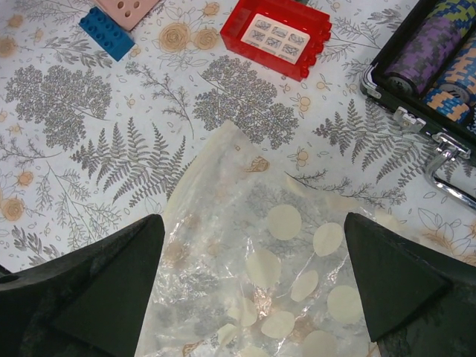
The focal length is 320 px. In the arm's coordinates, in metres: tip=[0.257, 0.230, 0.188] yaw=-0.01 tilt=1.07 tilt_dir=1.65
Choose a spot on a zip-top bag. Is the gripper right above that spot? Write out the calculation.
Zip-top bag: pixel (271, 297)
Going straight down, the gripper lands at: (279, 230)
Offset right in the image ≈ -0.006 m
Offset up in the image ≈ -0.051 m
Image right, in the arm's axes = (cos(yaw), sin(yaw)) = (cos(-0.01), sin(-0.01)) = (1.000, -0.010)
Image up, in the arm's axes = (-sin(yaw), cos(yaw)) = (0.010, 1.000)
Move = offset right × image right + offset up × image up = -0.006 × (1.000, -0.010) + (-0.051) × (0.010, 1.000) = (-0.007, -0.051) m
Goal = tip + move = (0.257, 0.230) + (-0.007, -0.051) = (0.250, 0.179) m
Distance to move = √((-0.007)² + (-0.051)²) = 0.051 m
Lined up (within 0.02 m)? 0.051 ≥ 0.02, so no
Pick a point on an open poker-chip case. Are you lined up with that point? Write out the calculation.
Open poker-chip case: pixel (472, 149)
Going straight down, the gripper lands at: (279, 230)
Offset right in the image ≈ 0.165 m
Offset up in the image ≈ 0.069 m
Image right, in the arm's axes = (cos(yaw), sin(yaw)) = (cos(-0.01), sin(-0.01)) = (1.000, -0.010)
Image up, in the arm's axes = (-sin(yaw), cos(yaw)) = (0.010, 1.000)
Move = offset right × image right + offset up × image up = 0.165 × (1.000, -0.010) + 0.069 × (0.010, 1.000) = (0.166, 0.067) m
Goal = tip + move = (0.257, 0.230) + (0.166, 0.067) = (0.423, 0.297) m
Distance to move = √(0.166² + 0.067²) = 0.179 m
Lined up (within 0.02 m)? 0.179 ≥ 0.02, so no
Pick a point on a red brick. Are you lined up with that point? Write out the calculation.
Red brick: pixel (275, 36)
Going straight down, the gripper lands at: (279, 230)
Offset right in the image ≈ -0.006 m
Offset up in the image ≈ 0.218 m
Image right, in the arm's axes = (cos(yaw), sin(yaw)) = (cos(-0.01), sin(-0.01)) = (1.000, -0.010)
Image up, in the arm's axes = (-sin(yaw), cos(yaw)) = (0.010, 1.000)
Move = offset right × image right + offset up × image up = -0.006 × (1.000, -0.010) + 0.218 × (0.010, 1.000) = (-0.004, 0.218) m
Goal = tip + move = (0.257, 0.230) + (-0.004, 0.218) = (0.253, 0.448) m
Distance to move = √((-0.004)² + 0.218²) = 0.218 m
Lined up (within 0.02 m)? 0.218 ≥ 0.02, so no
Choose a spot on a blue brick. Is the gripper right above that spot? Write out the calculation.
Blue brick: pixel (106, 30)
Going straight down, the gripper lands at: (279, 230)
Offset right in the image ≈ -0.204 m
Offset up in the image ≈ 0.237 m
Image right, in the arm's axes = (cos(yaw), sin(yaw)) = (cos(-0.01), sin(-0.01)) = (1.000, -0.010)
Image up, in the arm's axes = (-sin(yaw), cos(yaw)) = (0.010, 1.000)
Move = offset right × image right + offset up × image up = -0.204 × (1.000, -0.010) + 0.237 × (0.010, 1.000) = (-0.202, 0.239) m
Goal = tip + move = (0.257, 0.230) + (-0.202, 0.239) = (0.055, 0.469) m
Distance to move = √((-0.202)² + 0.239²) = 0.313 m
Lined up (within 0.02 m)? 0.313 ≥ 0.02, so no
